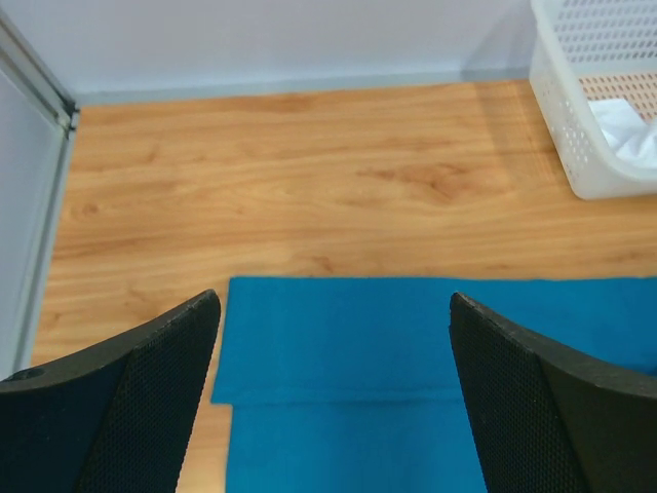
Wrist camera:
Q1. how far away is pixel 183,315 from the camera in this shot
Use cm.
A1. 11.7 cm

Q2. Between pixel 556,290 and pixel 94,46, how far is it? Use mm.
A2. 582 mm

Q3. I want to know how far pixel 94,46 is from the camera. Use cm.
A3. 46.2 cm

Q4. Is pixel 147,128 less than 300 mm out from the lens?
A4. no

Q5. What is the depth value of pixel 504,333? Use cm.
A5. 10.3 cm

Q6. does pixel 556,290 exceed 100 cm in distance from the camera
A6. no

